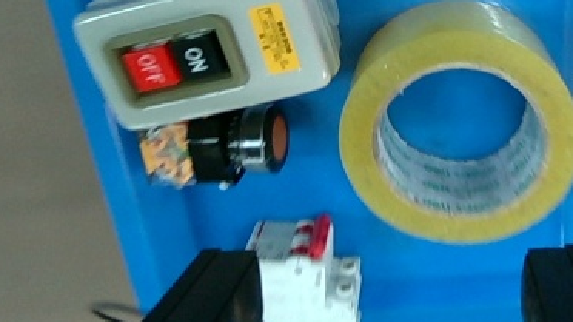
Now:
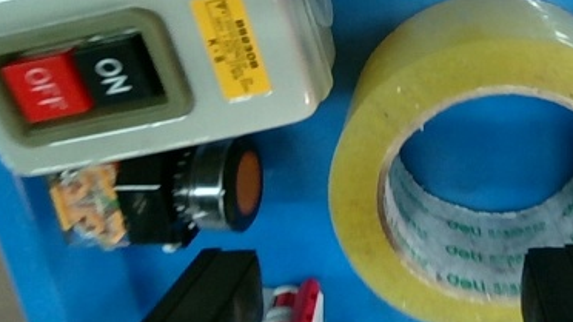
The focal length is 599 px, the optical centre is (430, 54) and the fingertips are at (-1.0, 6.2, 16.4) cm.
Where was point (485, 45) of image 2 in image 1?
[443, 35]
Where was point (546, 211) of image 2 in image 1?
[497, 159]
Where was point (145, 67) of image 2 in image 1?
[217, 53]
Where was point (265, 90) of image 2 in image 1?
[296, 68]
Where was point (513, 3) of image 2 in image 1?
[464, 6]
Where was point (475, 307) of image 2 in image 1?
[442, 221]
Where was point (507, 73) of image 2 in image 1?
[458, 54]
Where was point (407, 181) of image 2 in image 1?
[394, 136]
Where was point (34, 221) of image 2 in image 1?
[127, 166]
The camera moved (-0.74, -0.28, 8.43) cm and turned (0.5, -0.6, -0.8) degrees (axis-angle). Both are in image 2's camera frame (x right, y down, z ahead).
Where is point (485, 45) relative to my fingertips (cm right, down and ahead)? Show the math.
In image 1: (443, 35)
Lens distortion: small
Corrected for the turn = (443, 35) rotated by (-0.5, 0.6, 0.8) degrees = (450, 40)
Disparity in x = 450 − 485 = -35 px
Pixels from centre = 450 − 430 = 20 px
Depth = (focal length × move right − pixels from centre × move ahead) / disparity = (599 × (-0.74) − 20 × 8.43) / (-35) = (-443.26 − 168.6) / (-35) = -611.86 / (-35) = 17.5 cm
Right of the camera = (x − centre x) × depth / focal length = (485 − 430) × 17.5 / 599 = 1.6 cm
Down from the camera = (y − centre y) × depth / focal length = (45 − 54) × 17.5 / 599 = -0.3 cm
From the fingertips = (right, down, depth) − fingertips = (1.6, -0.3, 17.5) − (-1.0, 6.2, 16.4) = (2.6, -6.5, 1.1) cm
Between the fingers? no
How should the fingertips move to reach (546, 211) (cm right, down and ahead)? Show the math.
In image 1: (497, 159)
Lens distortion: small
Corrected for the turn = (497, 159) rotated by (-0.5, 0.6, 0.8) degrees = (502, 165)
Disparity in y = 165 − 211 = -46 px
Pixels from centre = 165 − 54 = 111 px
Depth = (focal length × move down − pixels from centre × move ahead) / disparity = (599 × (-0.28) − 111 × 8.43) / (-46) = (-167.72 − 935.73) / (-46) = -1103.45 / (-46) = 24.0 cm
Right of the camera = (x − centre x) × depth / focal length = (546 − 430) × 24.0 / 599 = 4.6 cm
Down from the camera = (y − centre y) × depth / focal length = (211 − 54) × 24.0 / 599 = 6.3 cm
From the fingertips = (right, down, depth) − fingertips = (4.6, 6.3, 24.0) − (-1.0, 6.2, 16.4) = (5.6, 0.1, 7.6) cm
Between the fingers? no
